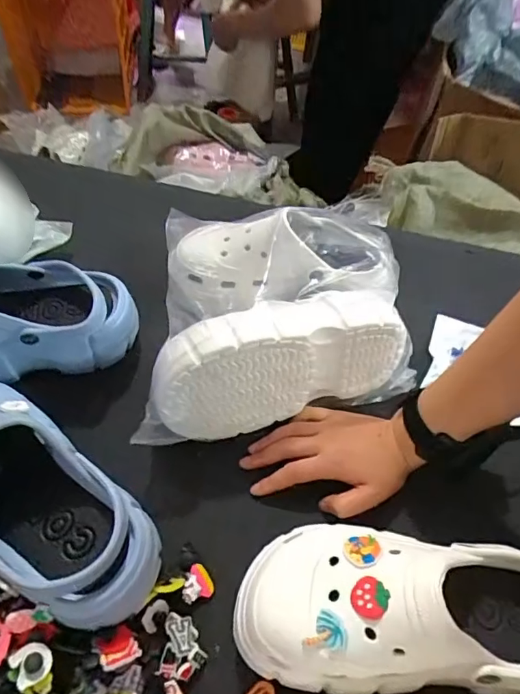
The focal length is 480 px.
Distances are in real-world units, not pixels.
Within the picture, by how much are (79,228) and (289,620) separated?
24.62 inches

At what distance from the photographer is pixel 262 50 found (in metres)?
1.409

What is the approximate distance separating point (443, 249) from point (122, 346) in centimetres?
45.2

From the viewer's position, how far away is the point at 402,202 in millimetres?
986

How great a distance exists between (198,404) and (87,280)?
0.579 feet

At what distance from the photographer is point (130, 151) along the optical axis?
109.6 centimetres

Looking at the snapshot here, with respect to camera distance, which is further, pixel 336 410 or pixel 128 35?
pixel 128 35

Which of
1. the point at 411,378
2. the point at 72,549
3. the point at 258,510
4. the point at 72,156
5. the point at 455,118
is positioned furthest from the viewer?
the point at 72,156

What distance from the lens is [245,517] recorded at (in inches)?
17.35

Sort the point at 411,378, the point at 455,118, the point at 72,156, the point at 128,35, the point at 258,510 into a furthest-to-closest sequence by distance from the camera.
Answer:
the point at 128,35 > the point at 72,156 > the point at 455,118 > the point at 411,378 > the point at 258,510

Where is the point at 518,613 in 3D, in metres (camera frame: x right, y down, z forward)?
(0.192, 0.197, 0.357)

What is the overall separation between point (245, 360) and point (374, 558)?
7.31 inches

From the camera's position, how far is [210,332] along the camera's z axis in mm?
418

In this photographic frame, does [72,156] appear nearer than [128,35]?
Yes

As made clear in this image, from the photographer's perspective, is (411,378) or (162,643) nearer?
(162,643)

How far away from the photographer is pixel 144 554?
1.190ft

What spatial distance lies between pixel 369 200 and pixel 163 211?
667mm

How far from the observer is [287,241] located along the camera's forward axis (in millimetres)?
488

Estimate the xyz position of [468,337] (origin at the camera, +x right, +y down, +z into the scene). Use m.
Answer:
(0.250, -0.011, 0.579)

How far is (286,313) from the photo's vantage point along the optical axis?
1.574 ft

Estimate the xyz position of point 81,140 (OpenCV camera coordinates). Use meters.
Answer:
(-0.661, -0.762, 1.779)

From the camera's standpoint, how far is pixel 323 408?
487 mm

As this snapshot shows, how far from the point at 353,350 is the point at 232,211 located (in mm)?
348
